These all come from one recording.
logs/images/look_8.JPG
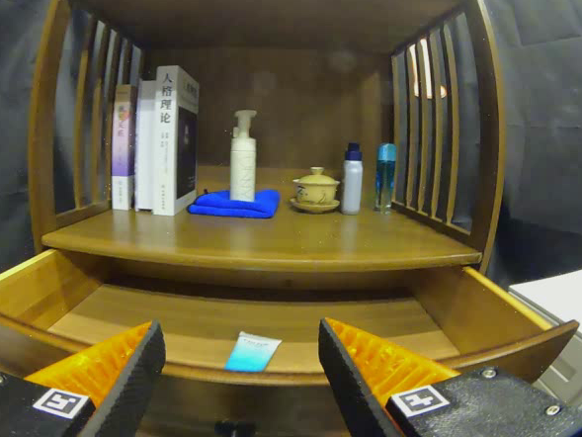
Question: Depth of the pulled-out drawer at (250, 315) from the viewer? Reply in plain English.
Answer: Looks like 407 mm.

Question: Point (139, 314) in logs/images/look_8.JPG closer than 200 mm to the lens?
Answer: No

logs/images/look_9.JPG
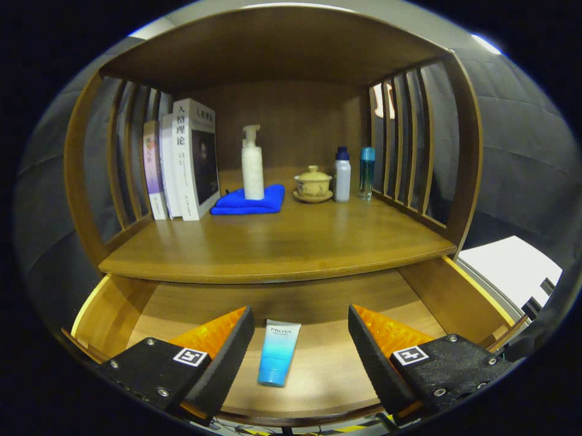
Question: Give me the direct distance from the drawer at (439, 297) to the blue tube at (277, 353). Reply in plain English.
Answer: Close to 246 mm.

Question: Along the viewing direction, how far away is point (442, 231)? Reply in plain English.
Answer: That's 249 mm.

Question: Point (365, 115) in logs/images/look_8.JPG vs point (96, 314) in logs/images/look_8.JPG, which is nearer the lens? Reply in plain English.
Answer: That's point (96, 314) in logs/images/look_8.JPG.

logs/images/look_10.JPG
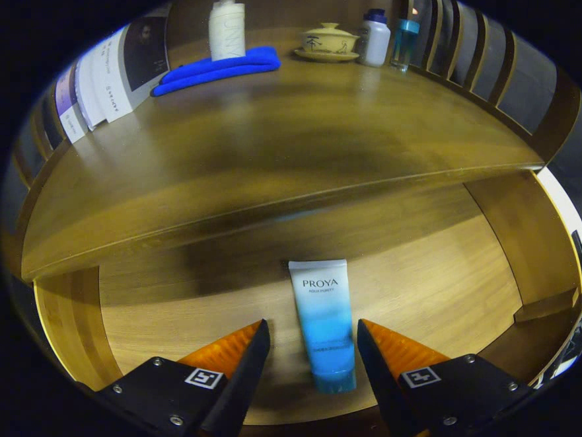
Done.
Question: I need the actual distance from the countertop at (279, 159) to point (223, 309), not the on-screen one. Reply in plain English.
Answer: It's about 140 mm.

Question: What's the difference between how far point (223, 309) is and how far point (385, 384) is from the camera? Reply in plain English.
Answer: Roughly 92 mm.

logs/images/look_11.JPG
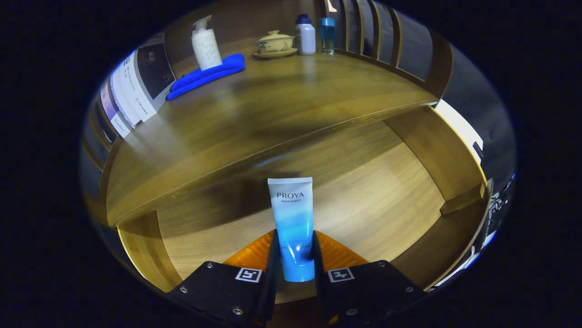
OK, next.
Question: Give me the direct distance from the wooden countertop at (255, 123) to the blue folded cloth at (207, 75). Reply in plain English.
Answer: About 171 mm.

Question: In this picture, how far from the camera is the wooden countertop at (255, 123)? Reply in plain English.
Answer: Depth: 96 mm.

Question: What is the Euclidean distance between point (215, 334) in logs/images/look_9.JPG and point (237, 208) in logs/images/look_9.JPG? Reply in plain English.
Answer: My estimate is 299 mm.

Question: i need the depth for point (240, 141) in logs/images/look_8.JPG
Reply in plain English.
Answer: Roughly 527 mm from the viewpoint.

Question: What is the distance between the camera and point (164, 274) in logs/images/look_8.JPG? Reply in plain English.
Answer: The depth is 471 mm.

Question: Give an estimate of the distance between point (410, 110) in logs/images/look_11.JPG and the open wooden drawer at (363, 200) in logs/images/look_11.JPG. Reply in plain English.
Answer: It's about 142 mm.

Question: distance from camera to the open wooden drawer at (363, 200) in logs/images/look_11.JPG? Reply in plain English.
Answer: It's 172 mm away.

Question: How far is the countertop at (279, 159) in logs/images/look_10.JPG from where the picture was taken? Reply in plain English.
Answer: Maybe 85 mm.

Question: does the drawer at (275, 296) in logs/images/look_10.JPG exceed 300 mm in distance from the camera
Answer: No

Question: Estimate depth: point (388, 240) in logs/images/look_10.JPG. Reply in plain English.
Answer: 181 mm.

